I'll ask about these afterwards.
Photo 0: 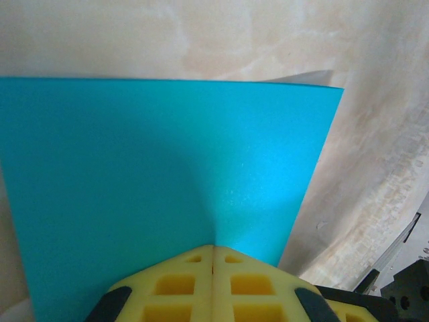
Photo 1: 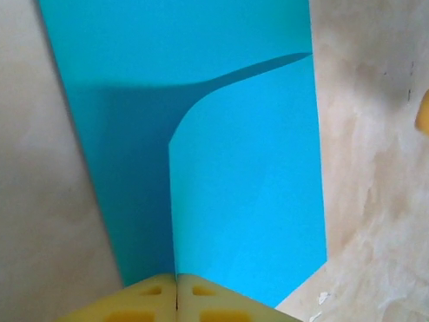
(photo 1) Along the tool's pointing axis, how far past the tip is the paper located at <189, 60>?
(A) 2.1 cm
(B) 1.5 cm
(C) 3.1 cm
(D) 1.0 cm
C
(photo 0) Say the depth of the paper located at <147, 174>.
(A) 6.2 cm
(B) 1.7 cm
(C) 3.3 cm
A
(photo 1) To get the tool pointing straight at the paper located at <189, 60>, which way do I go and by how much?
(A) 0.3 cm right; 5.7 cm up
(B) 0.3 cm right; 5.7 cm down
A
